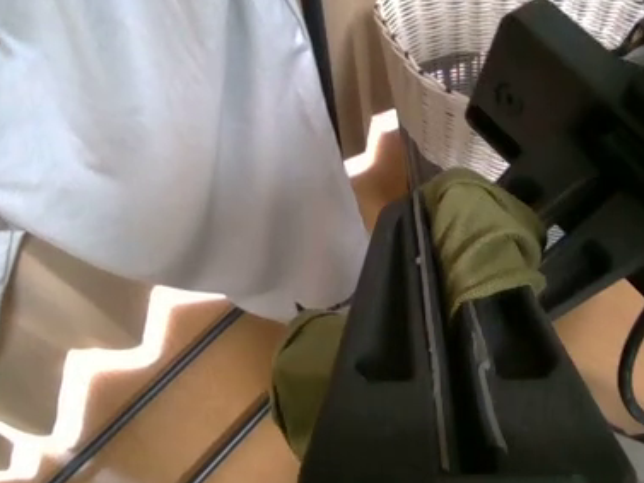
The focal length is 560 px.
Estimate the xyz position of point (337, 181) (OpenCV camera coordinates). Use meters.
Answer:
(0.015, -0.057, 0.531)

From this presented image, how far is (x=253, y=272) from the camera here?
0.617 meters

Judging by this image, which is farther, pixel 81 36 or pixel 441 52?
pixel 441 52

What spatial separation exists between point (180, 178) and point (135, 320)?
0.550 m

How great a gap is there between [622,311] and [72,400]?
951 mm

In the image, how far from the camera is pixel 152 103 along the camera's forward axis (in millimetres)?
407

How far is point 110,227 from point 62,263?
292 millimetres

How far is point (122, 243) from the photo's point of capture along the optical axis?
1.716 ft

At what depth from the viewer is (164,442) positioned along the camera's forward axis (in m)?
0.920

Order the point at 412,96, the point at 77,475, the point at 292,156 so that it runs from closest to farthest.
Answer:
the point at 292,156
the point at 412,96
the point at 77,475

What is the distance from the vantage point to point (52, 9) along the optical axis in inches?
13.71

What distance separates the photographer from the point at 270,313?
722 millimetres

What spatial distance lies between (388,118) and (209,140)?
745 millimetres

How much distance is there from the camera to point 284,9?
1.191 ft

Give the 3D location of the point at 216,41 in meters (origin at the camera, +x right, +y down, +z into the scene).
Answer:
(-0.065, -0.126, 0.356)

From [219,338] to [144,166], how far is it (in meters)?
0.592

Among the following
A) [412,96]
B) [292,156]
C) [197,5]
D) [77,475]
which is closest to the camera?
[197,5]

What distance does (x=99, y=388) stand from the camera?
97.4 centimetres

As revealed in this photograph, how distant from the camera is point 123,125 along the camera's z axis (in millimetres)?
429

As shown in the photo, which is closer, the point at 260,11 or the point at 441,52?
the point at 260,11

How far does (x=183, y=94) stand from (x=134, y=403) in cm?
70.4

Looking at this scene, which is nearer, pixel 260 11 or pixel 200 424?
pixel 260 11

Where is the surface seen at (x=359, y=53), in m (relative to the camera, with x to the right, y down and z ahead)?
(0.066, -0.326, 0.955)
